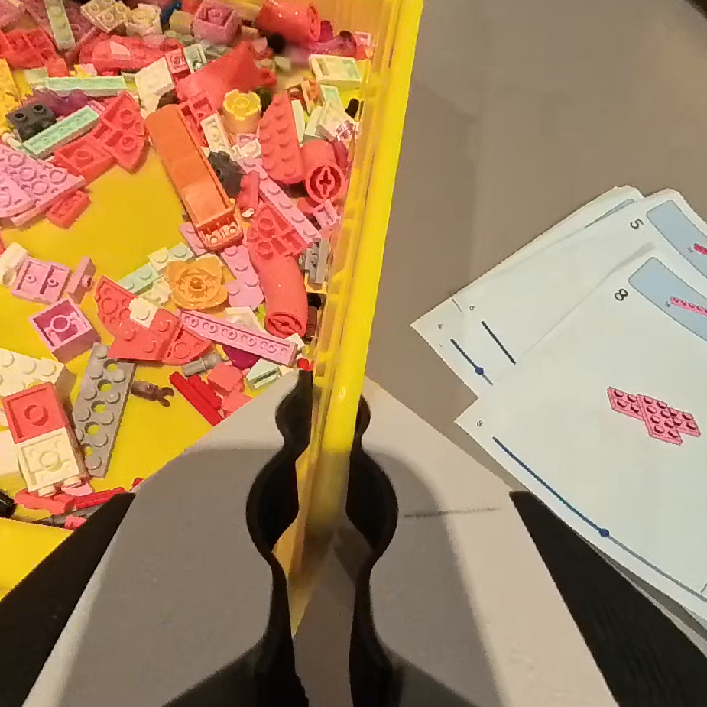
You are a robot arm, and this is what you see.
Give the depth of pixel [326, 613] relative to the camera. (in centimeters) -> 18.5 centimeters
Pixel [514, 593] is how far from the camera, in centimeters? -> 7.6 centimeters
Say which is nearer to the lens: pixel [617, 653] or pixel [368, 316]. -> Pixel [617, 653]
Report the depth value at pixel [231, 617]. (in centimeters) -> 7.1 centimeters
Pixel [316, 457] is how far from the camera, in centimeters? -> 11.8 centimeters
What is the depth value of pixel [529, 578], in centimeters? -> 7.9 centimeters
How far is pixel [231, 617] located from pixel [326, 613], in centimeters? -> 12.5 centimeters
